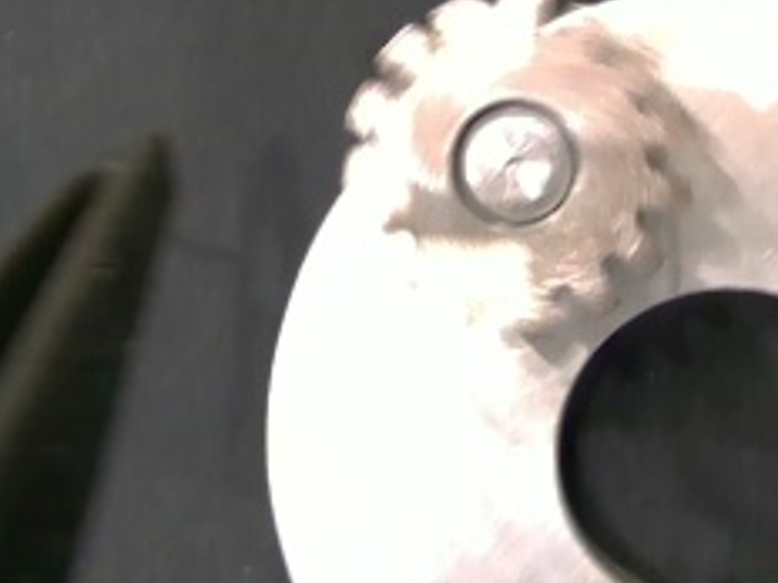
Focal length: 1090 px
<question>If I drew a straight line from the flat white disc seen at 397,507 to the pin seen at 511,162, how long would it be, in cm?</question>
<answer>6 centimeters</answer>
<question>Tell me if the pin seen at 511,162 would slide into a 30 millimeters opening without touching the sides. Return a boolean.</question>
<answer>True</answer>
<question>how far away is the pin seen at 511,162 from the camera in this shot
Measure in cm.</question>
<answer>14 centimeters</answer>
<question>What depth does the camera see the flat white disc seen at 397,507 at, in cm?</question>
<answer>16 centimeters</answer>
